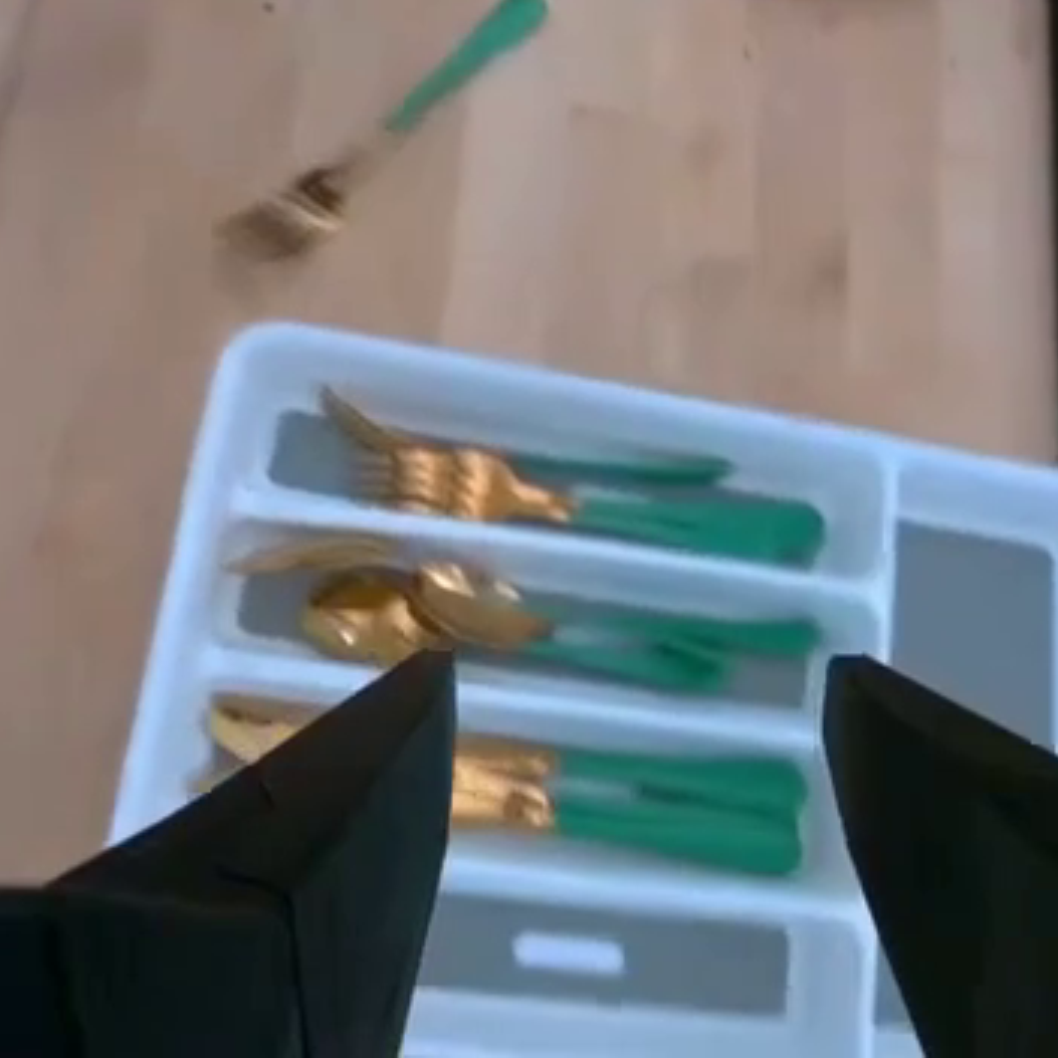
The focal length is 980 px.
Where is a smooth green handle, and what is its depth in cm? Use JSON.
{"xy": [733, 842], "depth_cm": 37.5}
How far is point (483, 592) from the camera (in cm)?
36.7
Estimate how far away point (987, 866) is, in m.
0.074
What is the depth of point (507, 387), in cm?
36.9
